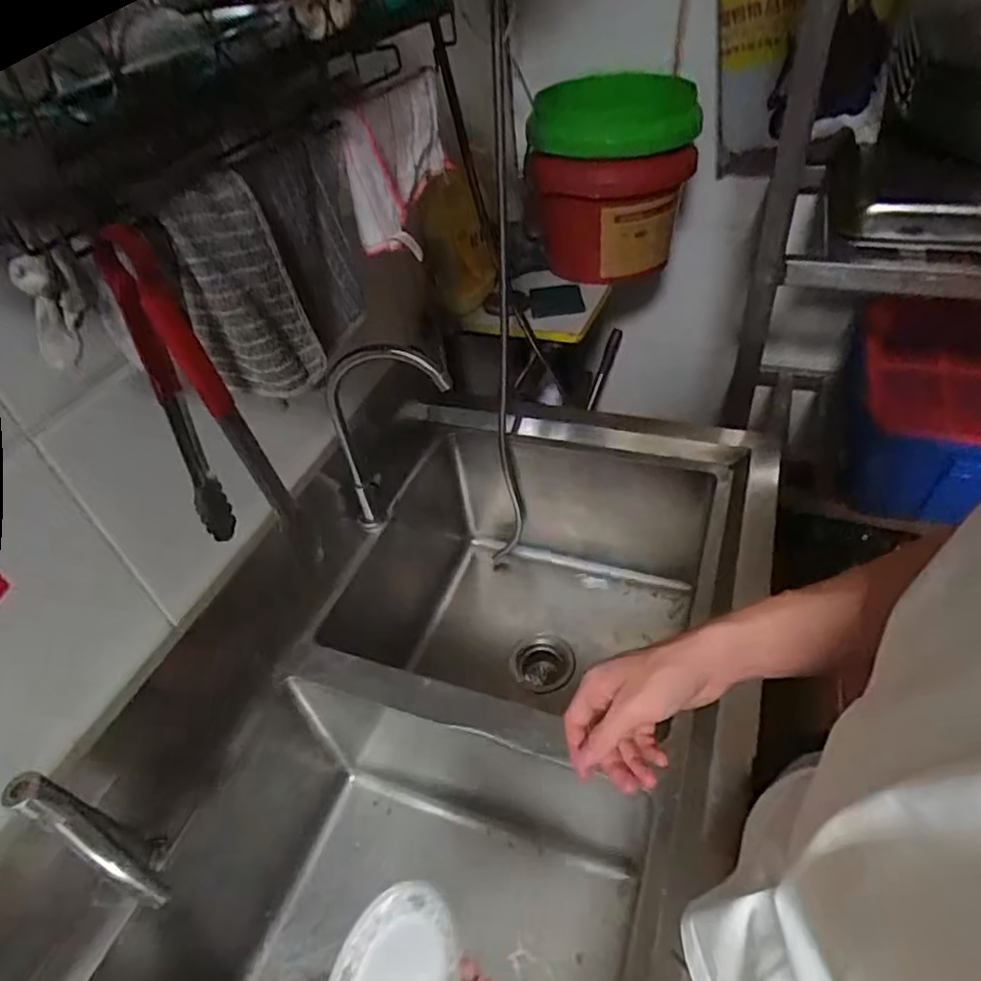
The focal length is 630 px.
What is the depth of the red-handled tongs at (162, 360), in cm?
46.8
